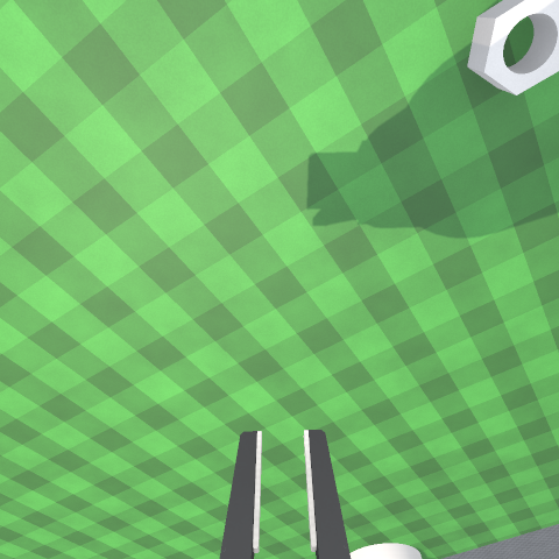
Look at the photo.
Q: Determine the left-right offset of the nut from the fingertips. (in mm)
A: Close to 109 mm to the right.
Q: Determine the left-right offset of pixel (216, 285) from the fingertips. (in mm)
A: Close to 37 mm to the left.
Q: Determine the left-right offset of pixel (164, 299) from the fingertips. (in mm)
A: Close to 69 mm to the left.
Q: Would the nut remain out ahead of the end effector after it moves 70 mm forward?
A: Yes.
